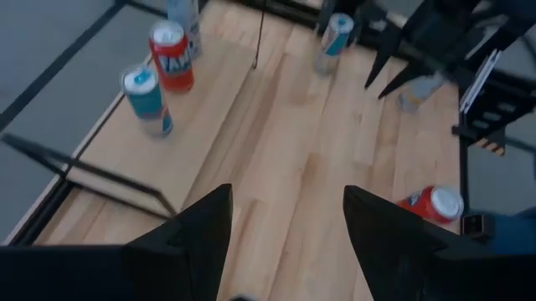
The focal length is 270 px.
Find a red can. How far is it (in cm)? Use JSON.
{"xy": [168, 38], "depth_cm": 44.3}
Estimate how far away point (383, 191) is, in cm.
56.0
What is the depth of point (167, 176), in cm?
46.0
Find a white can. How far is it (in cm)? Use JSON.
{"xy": [179, 12], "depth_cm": 48.1}
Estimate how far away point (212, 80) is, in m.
0.564
